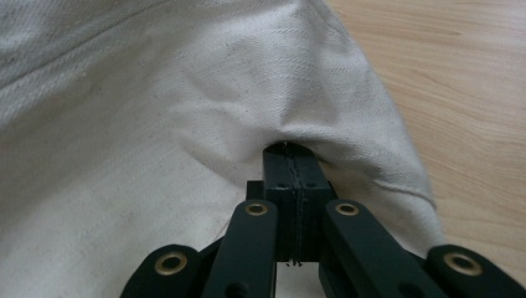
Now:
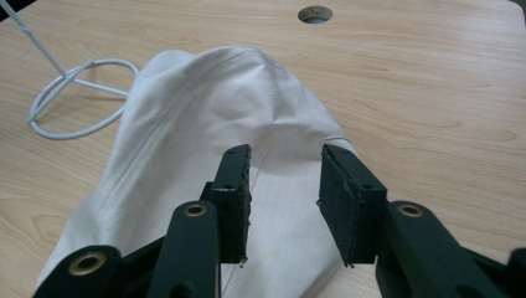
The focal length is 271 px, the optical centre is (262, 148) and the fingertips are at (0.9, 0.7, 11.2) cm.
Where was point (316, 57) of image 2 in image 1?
[357, 16]
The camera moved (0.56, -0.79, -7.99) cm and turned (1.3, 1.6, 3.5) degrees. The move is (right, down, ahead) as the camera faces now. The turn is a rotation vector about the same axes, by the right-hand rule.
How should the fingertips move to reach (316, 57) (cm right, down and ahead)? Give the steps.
In image 1: (357, 16)
Lens distortion: small
Without the rotation = (357, 16) rotated by (-1.3, -1.6, -3.5) degrees = (340, 19)
Parallax in y = 19 - 57 = -38 px
Pixels from centre = 19 - 148 = -129 px
Depth = (focal length * move down - pixels from centre * move ahead) / parallax = (271 * (-0.79) - (-129) * (-7.99)) / (-38) = (-214.09 - 1030.71) / (-38) = -1244.8 / (-38) = 32.8 cm
Right of the camera = (x - centre x) * depth / focal length = (316 - 262) * 32.8 / 271 = 6.5 cm
Down from the camera = (y - centre y) * depth / focal length = (57 - 148) * 32.8 / 271 = -11.0 cm
Offset = (right, down, depth) - fingertips = (6.5, -11.0, 32.8) - (0.9, 0.7, 11.2) = (5.6, -11.7, 21.6) cm
Is that point where the fingertips would close? no
